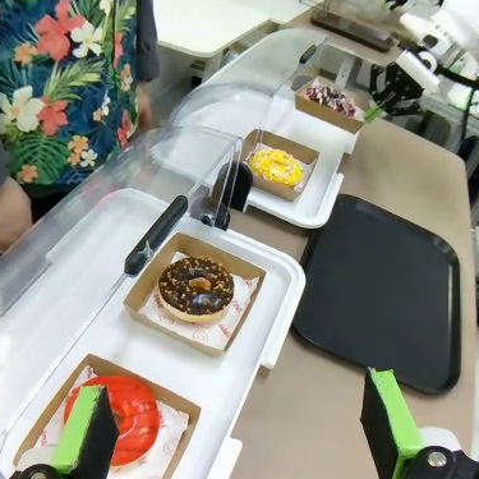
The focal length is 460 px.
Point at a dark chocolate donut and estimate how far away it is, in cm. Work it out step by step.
Location: (196, 285)
Edges: (159, 286), (233, 286)
Apparent size = 233 - 159 = 74 px
Real size ≈ 9.1 cm
Depth = focal length * real size / apparent size = 460 * 9.1 / 74 = 56.6 cm
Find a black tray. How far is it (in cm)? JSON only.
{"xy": [381, 298], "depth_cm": 65.4}
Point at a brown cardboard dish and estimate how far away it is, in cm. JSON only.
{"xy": [142, 291], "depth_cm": 54.3}
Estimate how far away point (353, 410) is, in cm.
51.5
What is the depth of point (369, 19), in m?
1.631
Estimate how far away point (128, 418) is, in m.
0.413
